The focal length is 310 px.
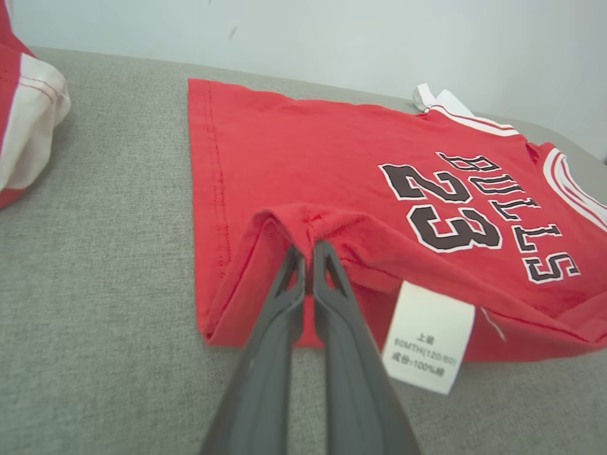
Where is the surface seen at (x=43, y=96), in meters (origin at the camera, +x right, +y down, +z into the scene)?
(-0.123, -0.063, 0.144)

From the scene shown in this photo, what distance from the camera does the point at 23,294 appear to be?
122 millimetres

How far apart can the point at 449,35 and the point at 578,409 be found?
0.566 m

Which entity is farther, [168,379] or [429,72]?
[429,72]

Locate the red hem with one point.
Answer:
(281, 222)

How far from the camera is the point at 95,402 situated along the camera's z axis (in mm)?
107

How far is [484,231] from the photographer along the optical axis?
0.223m

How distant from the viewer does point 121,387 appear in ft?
0.369

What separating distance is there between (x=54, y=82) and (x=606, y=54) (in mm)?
972

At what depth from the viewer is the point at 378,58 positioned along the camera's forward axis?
1.677ft

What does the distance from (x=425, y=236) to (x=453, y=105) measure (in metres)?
0.265

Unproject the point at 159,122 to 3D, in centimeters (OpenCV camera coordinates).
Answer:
(-10.1, -7.4, 21.9)

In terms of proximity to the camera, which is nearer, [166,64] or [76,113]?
[76,113]

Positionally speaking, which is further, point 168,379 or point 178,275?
point 178,275

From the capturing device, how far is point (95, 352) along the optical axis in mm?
117

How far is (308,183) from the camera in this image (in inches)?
8.37

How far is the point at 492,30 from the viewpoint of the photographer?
20.89 inches

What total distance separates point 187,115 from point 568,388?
0.312 meters
